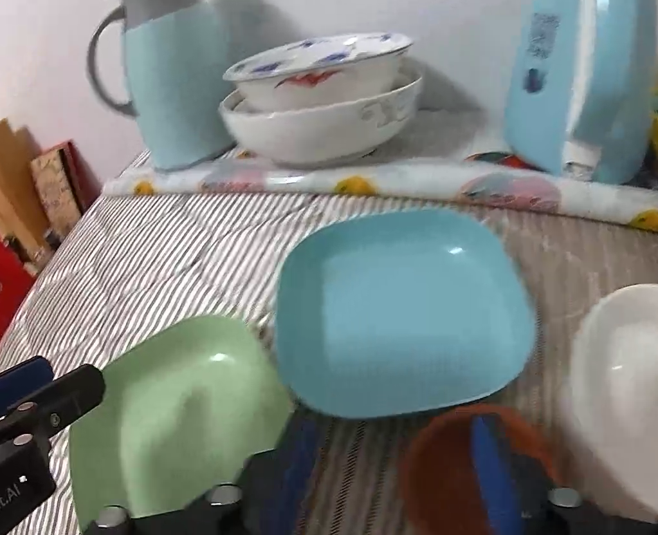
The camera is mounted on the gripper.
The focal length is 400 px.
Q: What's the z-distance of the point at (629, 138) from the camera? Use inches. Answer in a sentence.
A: The distance from the camera to the point at (629, 138) is 9.7 inches.
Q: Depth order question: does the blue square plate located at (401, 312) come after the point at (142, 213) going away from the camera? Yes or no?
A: No
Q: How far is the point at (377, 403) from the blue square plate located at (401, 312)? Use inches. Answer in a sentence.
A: Between the point at (377, 403) and the blue square plate located at (401, 312), the distance is 2.4 inches.
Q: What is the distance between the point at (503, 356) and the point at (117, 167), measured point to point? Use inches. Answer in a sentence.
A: In the real scene, the point at (503, 356) and the point at (117, 167) are separated by 29.2 inches, point to point.
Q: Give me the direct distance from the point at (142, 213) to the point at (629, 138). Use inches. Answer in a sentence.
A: The distance from the point at (142, 213) to the point at (629, 138) is 18.7 inches.
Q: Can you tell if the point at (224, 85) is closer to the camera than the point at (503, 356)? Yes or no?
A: No
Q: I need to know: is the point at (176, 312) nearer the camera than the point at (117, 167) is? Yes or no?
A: Yes
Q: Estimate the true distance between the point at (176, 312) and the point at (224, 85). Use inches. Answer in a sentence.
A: The straight-line distance between the point at (176, 312) and the point at (224, 85) is 10.6 inches.
